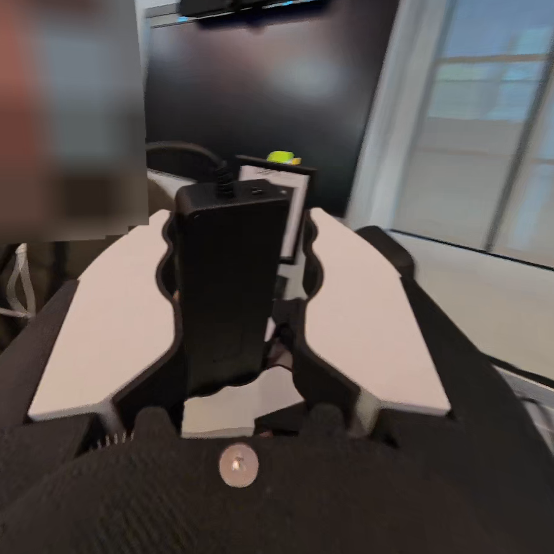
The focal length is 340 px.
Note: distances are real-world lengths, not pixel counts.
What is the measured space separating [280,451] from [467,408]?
0.036 metres

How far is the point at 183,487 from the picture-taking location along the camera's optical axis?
51mm

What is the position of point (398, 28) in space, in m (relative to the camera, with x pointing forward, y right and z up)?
(2.411, 0.912, 1.910)

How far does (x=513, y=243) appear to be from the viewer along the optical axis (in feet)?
8.413

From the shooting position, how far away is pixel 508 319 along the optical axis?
2612mm

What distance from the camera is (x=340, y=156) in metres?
1.506

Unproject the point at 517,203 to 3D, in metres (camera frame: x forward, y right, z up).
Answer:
(2.507, 1.670, 0.559)

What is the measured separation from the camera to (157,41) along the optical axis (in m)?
1.910

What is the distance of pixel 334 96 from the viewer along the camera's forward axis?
4.809 ft

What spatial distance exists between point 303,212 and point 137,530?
102.7 centimetres

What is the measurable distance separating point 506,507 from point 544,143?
3067 millimetres

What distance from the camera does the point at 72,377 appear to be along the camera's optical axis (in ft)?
0.218

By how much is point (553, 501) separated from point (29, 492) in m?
0.076

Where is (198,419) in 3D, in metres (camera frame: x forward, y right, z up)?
(0.201, -0.046, -0.078)

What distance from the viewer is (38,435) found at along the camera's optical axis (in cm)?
5.8

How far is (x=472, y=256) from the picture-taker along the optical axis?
2.642 metres
